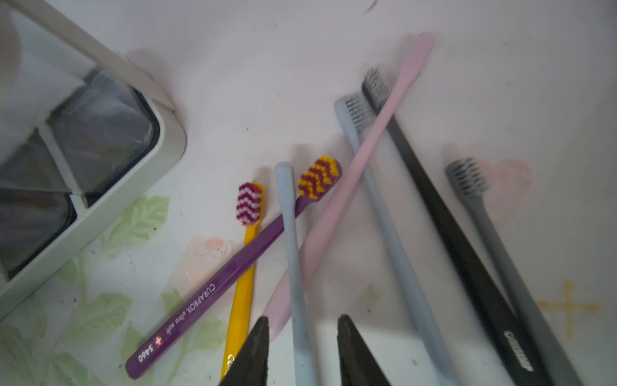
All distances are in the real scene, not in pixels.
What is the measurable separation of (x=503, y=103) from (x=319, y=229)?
0.123 metres

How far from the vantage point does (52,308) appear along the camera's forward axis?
0.532 ft

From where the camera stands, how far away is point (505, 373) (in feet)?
0.369

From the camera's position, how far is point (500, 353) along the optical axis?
10.9 centimetres

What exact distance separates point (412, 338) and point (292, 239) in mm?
84

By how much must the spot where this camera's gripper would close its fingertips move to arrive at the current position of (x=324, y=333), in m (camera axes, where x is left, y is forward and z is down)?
(-0.012, 0.033, 0.022)

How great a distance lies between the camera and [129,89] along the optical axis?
0.439 ft

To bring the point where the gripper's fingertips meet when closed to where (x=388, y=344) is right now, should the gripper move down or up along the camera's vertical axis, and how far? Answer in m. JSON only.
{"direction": "down", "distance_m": 0.025}

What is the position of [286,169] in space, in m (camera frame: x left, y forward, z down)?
(0.009, 0.118, -0.016)

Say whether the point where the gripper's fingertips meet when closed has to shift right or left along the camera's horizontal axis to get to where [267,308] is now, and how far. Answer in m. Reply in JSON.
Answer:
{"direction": "left", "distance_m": 0.022}

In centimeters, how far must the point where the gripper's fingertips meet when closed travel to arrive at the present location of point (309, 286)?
3.6

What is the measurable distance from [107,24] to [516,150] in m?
0.297

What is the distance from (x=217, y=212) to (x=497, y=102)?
179 mm

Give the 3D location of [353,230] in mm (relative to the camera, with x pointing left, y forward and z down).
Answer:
(-30, 129, 16)

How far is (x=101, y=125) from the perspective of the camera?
0.139 m

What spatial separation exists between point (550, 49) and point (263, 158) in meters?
0.172

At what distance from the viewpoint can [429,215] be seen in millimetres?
123

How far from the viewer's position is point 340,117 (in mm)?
133

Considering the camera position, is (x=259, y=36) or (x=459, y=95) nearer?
(x=459, y=95)

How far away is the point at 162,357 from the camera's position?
0.475ft

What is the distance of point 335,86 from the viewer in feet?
0.451

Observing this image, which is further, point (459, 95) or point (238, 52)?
point (238, 52)

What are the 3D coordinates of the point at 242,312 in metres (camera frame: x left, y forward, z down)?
(0.037, 0.131, 0.062)

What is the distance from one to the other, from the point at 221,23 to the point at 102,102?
93 mm

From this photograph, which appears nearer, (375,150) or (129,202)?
(375,150)
